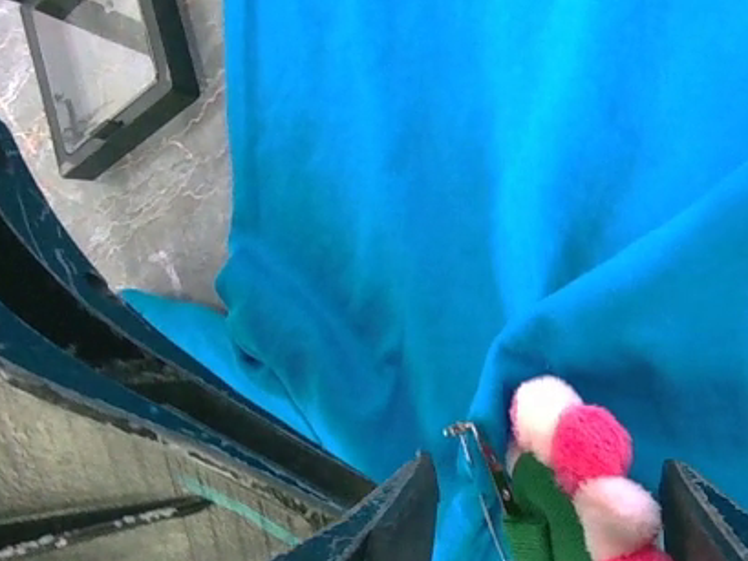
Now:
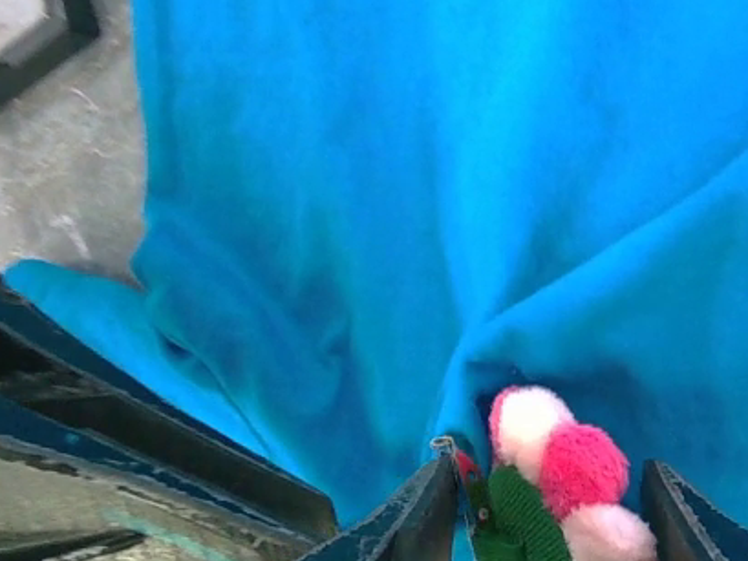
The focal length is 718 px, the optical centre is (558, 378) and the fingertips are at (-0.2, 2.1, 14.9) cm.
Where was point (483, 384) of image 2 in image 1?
[517, 377]
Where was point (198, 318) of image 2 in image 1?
[270, 331]
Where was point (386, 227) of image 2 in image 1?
[436, 245]
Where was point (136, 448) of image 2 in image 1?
[207, 424]
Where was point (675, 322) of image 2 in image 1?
[695, 316]
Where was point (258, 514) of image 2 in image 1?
[311, 489]
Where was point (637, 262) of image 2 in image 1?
[657, 259]
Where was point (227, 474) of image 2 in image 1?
[285, 453]
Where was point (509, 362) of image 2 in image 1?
[541, 357]
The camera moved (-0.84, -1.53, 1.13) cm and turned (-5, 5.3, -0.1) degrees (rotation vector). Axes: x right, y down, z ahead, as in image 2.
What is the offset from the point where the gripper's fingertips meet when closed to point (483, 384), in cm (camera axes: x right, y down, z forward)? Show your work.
In image 1: (517, 377)
Lens distortion: small
With the camera's turn undone = (517, 377) rotated by (5, -5.3, 0.1) degrees = (450, 314)
Parallax in y = 314 - 384 = -70 px
Pixels from centre = 314 - 378 = -64 px
Depth = (focal length * move down - pixels from centre * move ahead) / parallax = (718 * (-1.53) - (-64) * 1.13) / (-70) = (-1098.54 - (-72.32)) / (-70) = -1026.22 / (-70) = 14.7 cm
Right of the camera = (x - centre x) * depth / focal length = (483 - 558) * 14.7 / 718 = -1.5 cm
Down from the camera = (y - centre y) * depth / focal length = (384 - 378) * 14.7 / 718 = 0.1 cm
From the fingertips = (right, down, depth) - fingertips = (-1.5, 0.1, 14.7) - (-0.2, 2.1, 14.9) = (-1.3, -2.0, -0.2) cm
Between the fingers? maybe
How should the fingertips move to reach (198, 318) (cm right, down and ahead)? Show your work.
In image 1: (270, 331)
Lens distortion: small
With the camera's turn undone = (270, 331) rotated by (5, -5.3, 0.1) degrees = (186, 263)
Parallax in y = 263 - 318 = -55 px
Pixels from centre = 263 - 378 = -115 px
Depth = (focal length * move down - pixels from centre * move ahead) / parallax = (718 * (-1.53) - (-115) * 1.13) / (-55) = (-1098.54 - (-129.95)) / (-55) = -968.59 / (-55) = 17.6 cm
Right of the camera = (x - centre x) * depth / focal length = (198 - 558) * 17.6 / 718 = -8.8 cm
Down from the camera = (y - centre y) * depth / focal length = (318 - 378) * 17.6 / 718 = -1.5 cm
From the fingertips = (right, down, depth) - fingertips = (-8.8, -1.5, 17.6) - (-0.2, 2.1, 14.9) = (-8.6, -3.6, 2.7) cm
Between the fingers? no
